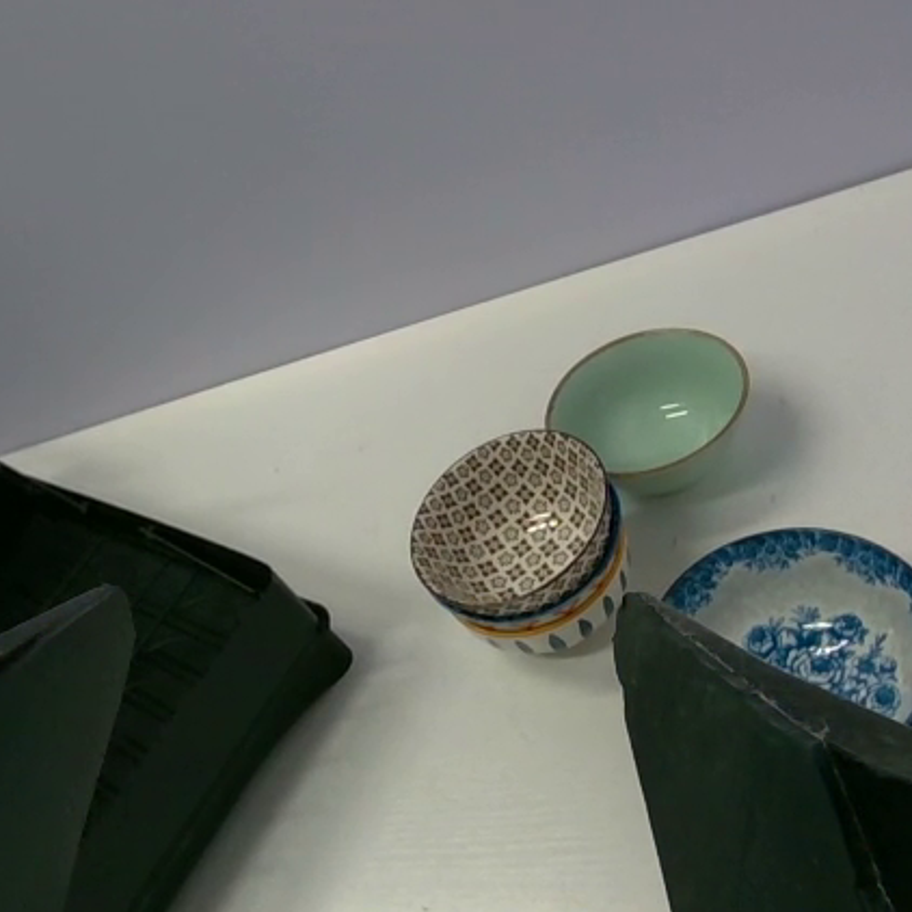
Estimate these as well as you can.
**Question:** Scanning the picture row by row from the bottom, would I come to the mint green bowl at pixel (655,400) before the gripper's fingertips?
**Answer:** no

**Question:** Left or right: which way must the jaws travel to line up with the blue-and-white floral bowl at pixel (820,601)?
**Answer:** right

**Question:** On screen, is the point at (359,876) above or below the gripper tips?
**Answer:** below

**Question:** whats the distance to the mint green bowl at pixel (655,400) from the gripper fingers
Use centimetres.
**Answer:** roughly 43.6 cm

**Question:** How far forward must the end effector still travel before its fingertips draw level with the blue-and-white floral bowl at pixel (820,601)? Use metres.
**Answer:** roughly 0.140 m

